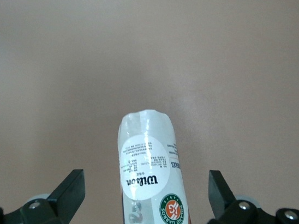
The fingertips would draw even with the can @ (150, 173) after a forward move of 5.0 cm.
